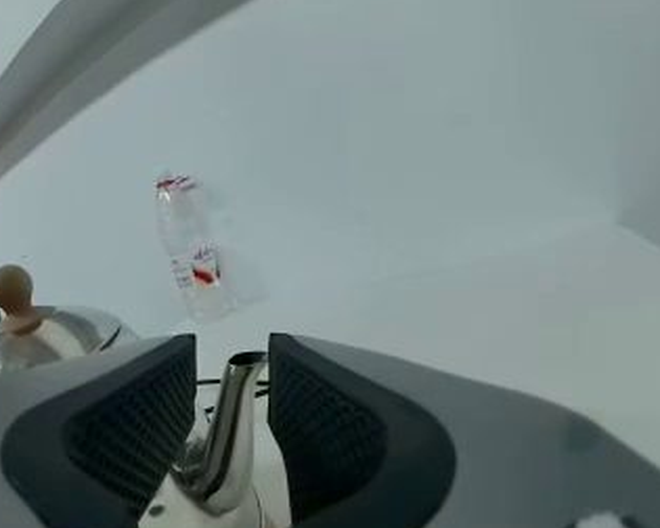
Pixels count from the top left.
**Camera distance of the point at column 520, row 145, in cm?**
approximately 45.1 cm

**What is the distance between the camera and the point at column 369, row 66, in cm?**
approximately 44.4 cm

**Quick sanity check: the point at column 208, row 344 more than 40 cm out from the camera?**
yes

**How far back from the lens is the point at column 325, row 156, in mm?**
approximately 515 mm

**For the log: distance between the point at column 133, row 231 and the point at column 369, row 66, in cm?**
approximately 65.0 cm

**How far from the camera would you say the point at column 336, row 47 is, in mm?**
approximately 440 mm

